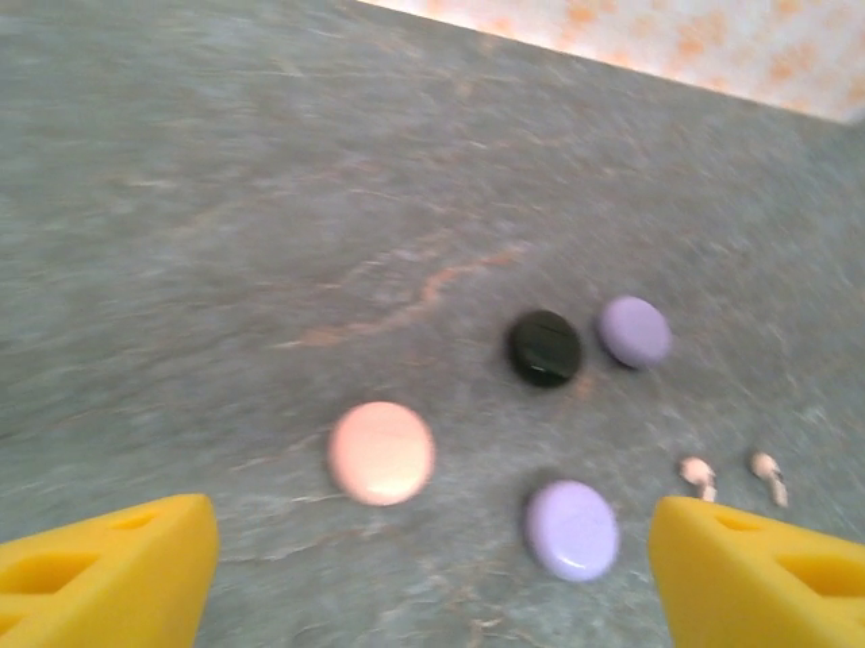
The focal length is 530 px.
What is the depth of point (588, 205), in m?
0.42
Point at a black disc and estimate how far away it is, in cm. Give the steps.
Pixel: (544, 346)
Edge pixels: (544, 309), (544, 386)
Apparent size = 386 − 309 = 77 px
Actual size ≈ 4.7 cm
Depth = focal length × actual size / apparent size = 530 × 4.7 / 77 = 32.4 cm
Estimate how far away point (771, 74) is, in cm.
61.2
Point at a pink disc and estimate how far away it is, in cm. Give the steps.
Pixel: (383, 452)
Edge pixels: (329, 453), (434, 453)
Apparent size = 434 − 329 = 105 px
Actual size ≈ 5.1 cm
Depth = focal length × actual size / apparent size = 530 × 5.1 / 105 = 25.7 cm
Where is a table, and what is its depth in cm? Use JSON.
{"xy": [203, 201], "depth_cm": 30.1}
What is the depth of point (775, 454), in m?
0.36
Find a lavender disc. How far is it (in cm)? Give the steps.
Pixel: (572, 529)
Edge pixels: (571, 481), (571, 579)
Apparent size = 579 − 481 = 98 px
Actual size ≈ 4.7 cm
Depth = focal length × actual size / apparent size = 530 × 4.7 / 98 = 25.4 cm
